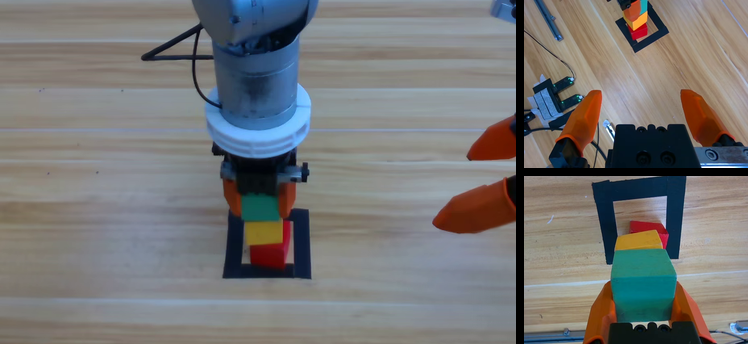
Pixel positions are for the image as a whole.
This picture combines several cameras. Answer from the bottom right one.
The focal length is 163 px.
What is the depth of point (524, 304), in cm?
27.6
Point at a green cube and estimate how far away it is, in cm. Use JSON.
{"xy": [642, 283], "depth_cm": 10.3}
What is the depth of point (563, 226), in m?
0.20
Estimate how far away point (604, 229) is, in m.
0.20
